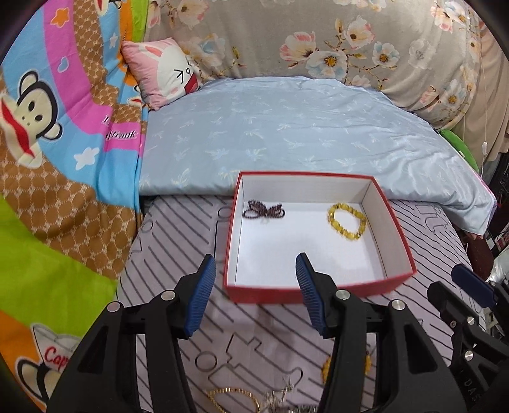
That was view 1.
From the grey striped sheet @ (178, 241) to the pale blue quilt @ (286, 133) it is 34 centimetres.
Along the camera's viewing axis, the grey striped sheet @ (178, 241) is 29 centimetres out.
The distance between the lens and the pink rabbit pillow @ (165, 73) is 59 centimetres.
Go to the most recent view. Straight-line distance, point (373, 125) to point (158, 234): 70 centimetres.
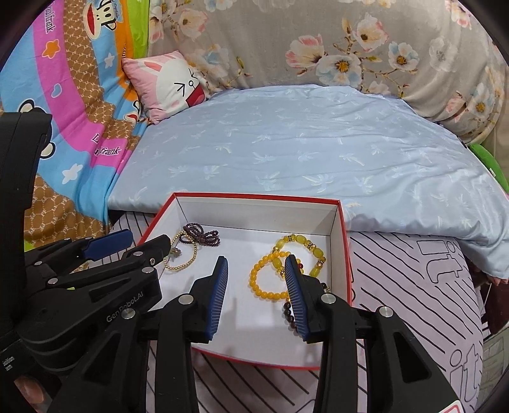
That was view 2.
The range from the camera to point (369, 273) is 21 centimetres.
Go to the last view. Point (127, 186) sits 35 centimetres from the camera.
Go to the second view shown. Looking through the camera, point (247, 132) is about 46 centimetres away.
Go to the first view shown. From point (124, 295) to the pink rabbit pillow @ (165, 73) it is 78 centimetres.
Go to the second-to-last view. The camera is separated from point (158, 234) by 29 centimetres.
